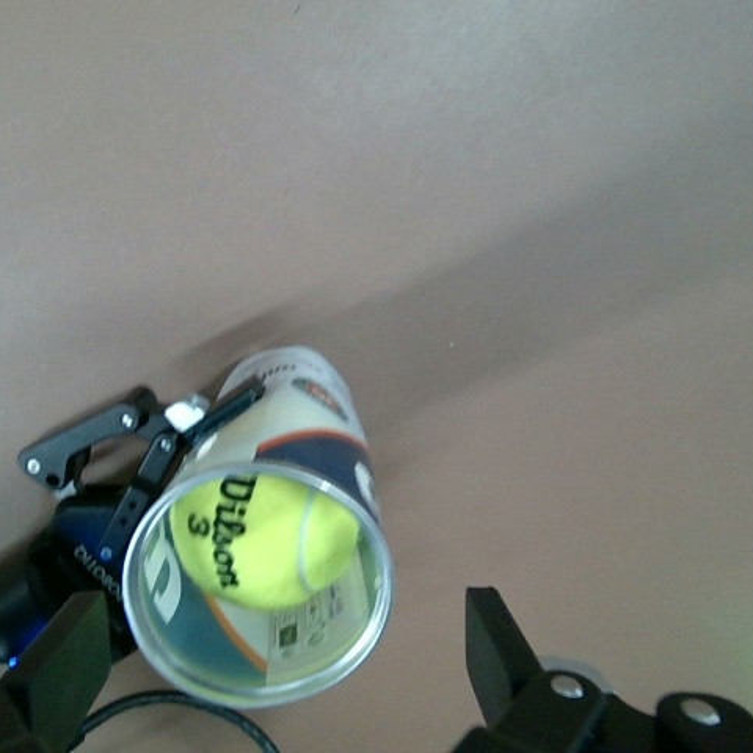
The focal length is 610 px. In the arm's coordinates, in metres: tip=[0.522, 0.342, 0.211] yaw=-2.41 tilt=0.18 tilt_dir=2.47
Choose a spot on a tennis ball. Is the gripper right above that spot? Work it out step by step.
Tennis ball: pixel (264, 540)
Spot straight below the gripper: (290, 529)
Gap right in the picture: about -0.008 m
Gap up in the picture: about -0.003 m
Picture right, in the arm's axes = (cos(yaw), sin(yaw)) = (cos(-2.41), sin(-2.41)) = (-0.744, -0.668)
Picture up, in the arm's axes = (-sin(yaw), cos(yaw)) = (0.668, -0.744)
Move = gap right * picture right + gap up * picture up = -0.008 * (-0.744, -0.668) + (-0.003) * (0.668, -0.744) = (0.004, 0.008) m
New position = tip + move = (0.522, 0.342) + (0.004, 0.008) = (0.526, 0.350) m
Length of the move = sqrt(0.004^2 + 0.008^2) = 0.009 m
Lined up (within 0.02 m)? 0.009 < 0.02, so yes
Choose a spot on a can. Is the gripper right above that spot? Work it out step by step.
Can: pixel (239, 658)
Spot straight below the gripper: (290, 529)
Gap right in the picture: about -0.019 m
Gap up in the picture: about -0.051 m
Picture right, in the arm's axes = (cos(yaw), sin(yaw)) = (cos(-2.41), sin(-2.41)) = (-0.744, -0.668)
Picture up, in the arm's axes = (-sin(yaw), cos(yaw)) = (0.668, -0.744)
Move = gap right * picture right + gap up * picture up = -0.019 * (-0.744, -0.668) + (-0.051) * (0.668, -0.744) = (-0.020, 0.051) m
New position = tip + move = (0.522, 0.342) + (-0.020, 0.051) = (0.502, 0.393) m
Length of the move = sqrt((-0.020)^2 + 0.051^2) = 0.055 m
Lined up (within 0.02 m)? 0.055 >= 0.02, so no
